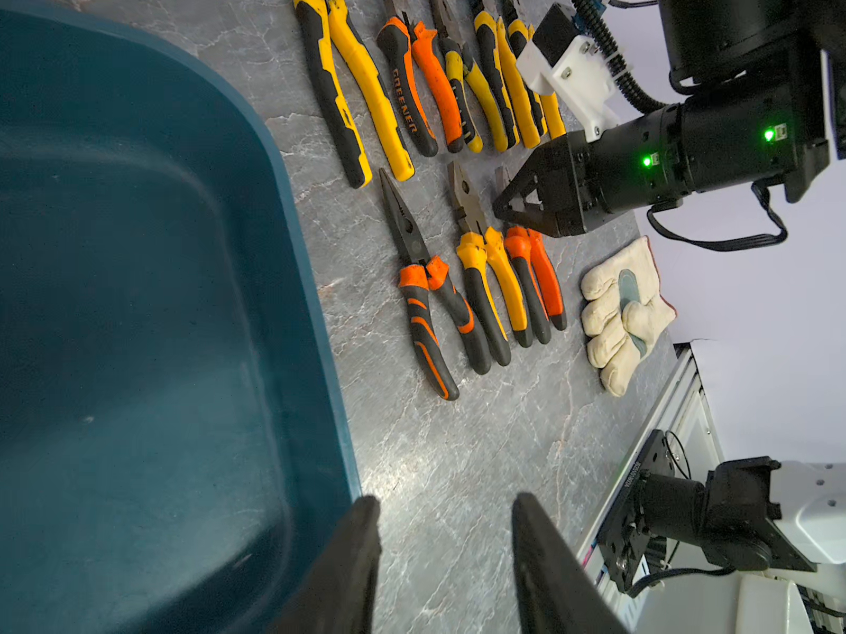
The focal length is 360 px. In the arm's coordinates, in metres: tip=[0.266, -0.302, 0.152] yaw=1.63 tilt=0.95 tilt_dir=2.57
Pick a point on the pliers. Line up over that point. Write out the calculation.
Pliers: pixel (425, 271)
Spot straight below the gripper: (315, 471)
Gap right in the image: about 0.083 m
Gap up in the image: about 0.117 m
Image right, in the arm's axes = (cos(yaw), sin(yaw)) = (cos(1.63), sin(1.63)) = (-0.059, 0.998)
Image up, in the arm's axes = (-sin(yaw), cos(yaw)) = (-0.998, -0.059)
Move = gap right * image right + gap up * image up = 0.083 * (-0.059, 0.998) + 0.117 * (-0.998, -0.059) = (-0.122, 0.076) m
Goal = tip + move = (0.266, -0.302) + (-0.122, 0.076) = (0.144, -0.226) m
Length of the move = sqrt((-0.122)^2 + 0.076^2) = 0.144 m
Already lined up (within 0.02 m)? 0.144 >= 0.02, so no
